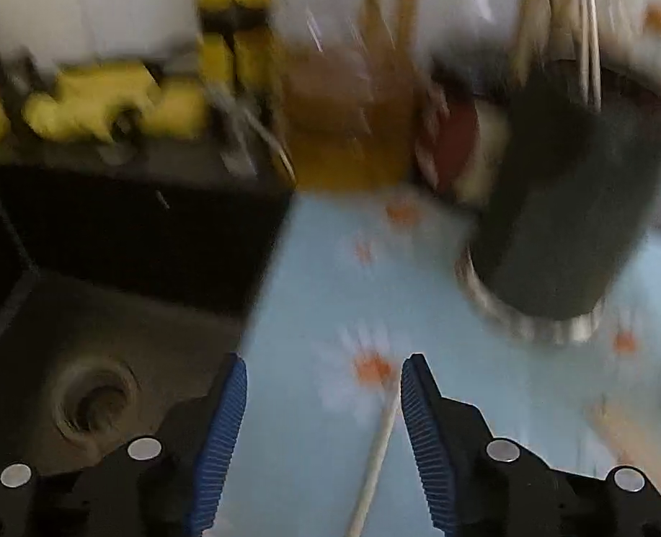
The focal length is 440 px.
Compare the depth of the spot at pixel x=218, y=210 and the spot at pixel x=228, y=486. Which is farther?
Probably the spot at pixel x=218, y=210.
Which of these is closer to the viewer: the dark utensil holder at pixel x=568, y=204 or the spot at pixel x=579, y=129?
The spot at pixel x=579, y=129, by the look of it.
Please tell me whether the spot at pixel x=189, y=420 or the black sink at pixel x=33, y=305 is farther from the camera.
The more distant is the black sink at pixel x=33, y=305.
Given the spot at pixel x=73, y=343 and the spot at pixel x=86, y=513, return the one farther from the camera.
My answer is the spot at pixel x=73, y=343.
